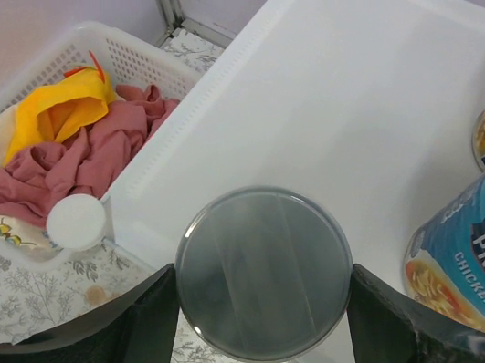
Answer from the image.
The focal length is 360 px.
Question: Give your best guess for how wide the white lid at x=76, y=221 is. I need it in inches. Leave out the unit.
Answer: 1.4

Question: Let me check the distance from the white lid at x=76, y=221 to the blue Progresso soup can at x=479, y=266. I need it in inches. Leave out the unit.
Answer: 8.4

